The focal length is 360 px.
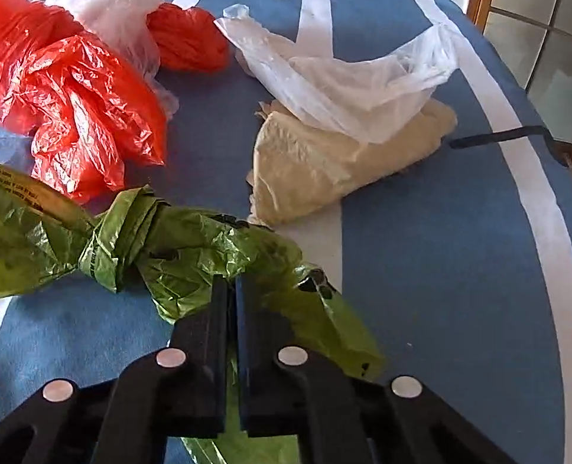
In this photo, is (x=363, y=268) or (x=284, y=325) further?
(x=363, y=268)

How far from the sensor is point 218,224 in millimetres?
120

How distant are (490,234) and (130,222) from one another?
0.502ft

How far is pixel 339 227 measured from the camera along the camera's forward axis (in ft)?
0.494

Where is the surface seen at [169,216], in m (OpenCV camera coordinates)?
(-0.039, -0.005, 0.120)

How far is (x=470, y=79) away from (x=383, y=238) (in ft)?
0.564

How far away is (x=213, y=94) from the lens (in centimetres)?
19.8

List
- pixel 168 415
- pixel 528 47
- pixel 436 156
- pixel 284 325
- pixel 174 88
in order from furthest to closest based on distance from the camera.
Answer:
pixel 528 47 > pixel 174 88 > pixel 436 156 > pixel 284 325 > pixel 168 415

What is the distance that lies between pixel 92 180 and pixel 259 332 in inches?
3.97

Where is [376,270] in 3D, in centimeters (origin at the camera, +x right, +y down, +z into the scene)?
(3.6, 1.5, 14.0)

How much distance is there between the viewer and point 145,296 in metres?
0.126

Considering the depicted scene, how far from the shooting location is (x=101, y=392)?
66mm

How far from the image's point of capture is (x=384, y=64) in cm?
17.1

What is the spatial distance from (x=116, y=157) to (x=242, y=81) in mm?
103

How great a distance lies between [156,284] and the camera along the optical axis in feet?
0.386

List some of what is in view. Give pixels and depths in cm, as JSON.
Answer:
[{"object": "white bag", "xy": [351, 82], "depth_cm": 16.5}, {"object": "knotted green bag", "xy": [114, 242], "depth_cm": 11.0}, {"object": "beige cloth", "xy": [315, 165], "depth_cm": 14.0}, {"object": "red bag", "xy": [67, 94], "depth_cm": 13.6}]

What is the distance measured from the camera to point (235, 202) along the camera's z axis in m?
0.155

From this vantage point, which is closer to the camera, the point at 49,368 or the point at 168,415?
the point at 168,415
